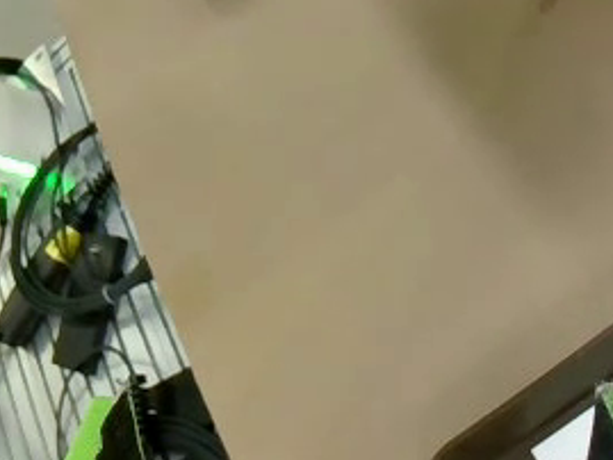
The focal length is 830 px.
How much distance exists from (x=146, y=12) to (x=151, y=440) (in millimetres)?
402

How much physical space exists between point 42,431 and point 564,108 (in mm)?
663

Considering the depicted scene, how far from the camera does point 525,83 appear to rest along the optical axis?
507mm

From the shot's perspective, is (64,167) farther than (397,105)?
Yes

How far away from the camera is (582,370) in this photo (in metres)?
0.426

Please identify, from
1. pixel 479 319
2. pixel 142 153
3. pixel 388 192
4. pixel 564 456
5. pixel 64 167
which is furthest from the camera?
pixel 64 167

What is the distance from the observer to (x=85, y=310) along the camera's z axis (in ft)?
2.711

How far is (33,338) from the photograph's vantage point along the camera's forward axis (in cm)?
90.5

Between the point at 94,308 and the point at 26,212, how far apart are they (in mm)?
166

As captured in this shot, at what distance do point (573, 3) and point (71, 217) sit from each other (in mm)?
599

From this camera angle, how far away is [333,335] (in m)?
0.540

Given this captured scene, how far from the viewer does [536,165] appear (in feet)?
1.607

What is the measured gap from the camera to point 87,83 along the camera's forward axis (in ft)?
2.460

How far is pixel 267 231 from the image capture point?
0.591 metres

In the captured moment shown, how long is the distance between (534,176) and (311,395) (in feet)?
0.664

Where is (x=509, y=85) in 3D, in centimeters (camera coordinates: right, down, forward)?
(13.0, -9.3, 51.3)

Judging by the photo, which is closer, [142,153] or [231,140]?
[231,140]

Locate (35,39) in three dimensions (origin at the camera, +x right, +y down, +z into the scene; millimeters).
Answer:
(-804, -547, 2290)

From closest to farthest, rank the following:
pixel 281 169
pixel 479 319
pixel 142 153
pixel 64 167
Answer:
pixel 479 319 → pixel 281 169 → pixel 142 153 → pixel 64 167

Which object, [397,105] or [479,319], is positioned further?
[397,105]

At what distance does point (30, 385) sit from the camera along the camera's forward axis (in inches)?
35.12

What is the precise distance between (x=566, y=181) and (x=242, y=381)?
0.850 feet

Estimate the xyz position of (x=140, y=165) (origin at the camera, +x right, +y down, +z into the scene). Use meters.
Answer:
(-0.140, -0.053, 0.682)
